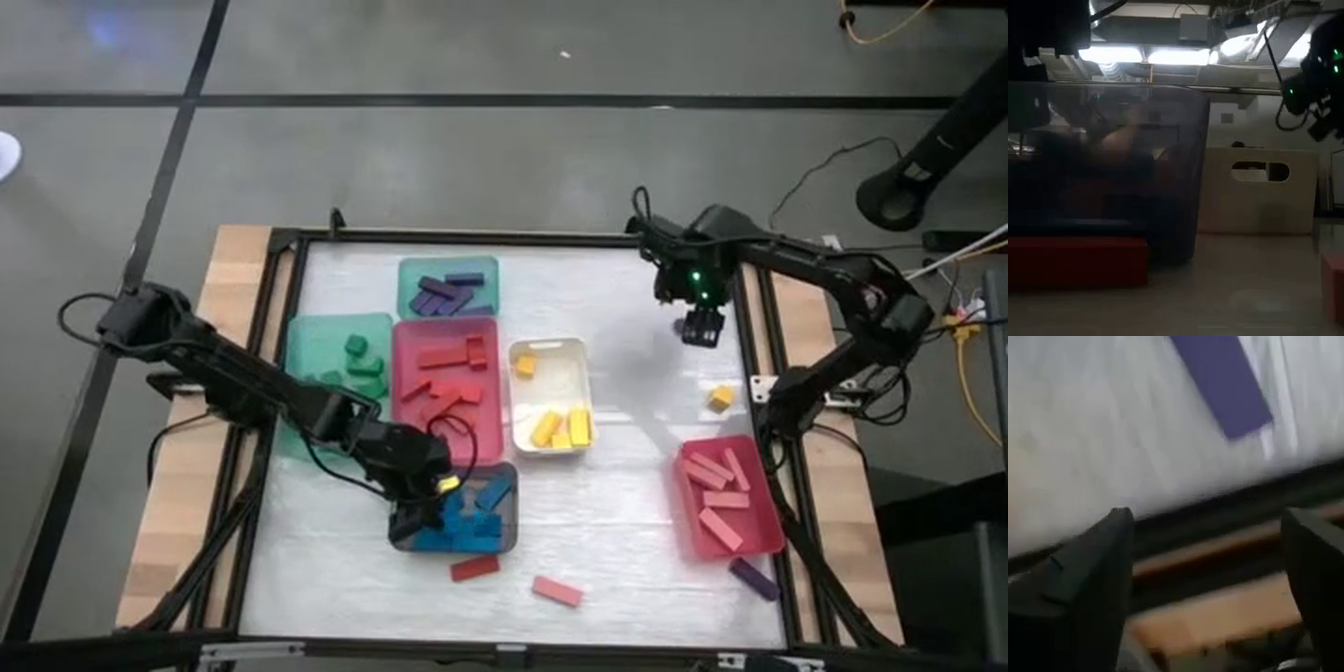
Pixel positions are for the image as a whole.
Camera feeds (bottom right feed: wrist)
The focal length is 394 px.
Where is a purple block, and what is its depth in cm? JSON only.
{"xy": [1213, 355], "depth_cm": 16.9}
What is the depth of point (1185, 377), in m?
0.19
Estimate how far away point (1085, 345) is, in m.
0.17
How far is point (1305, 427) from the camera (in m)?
0.22
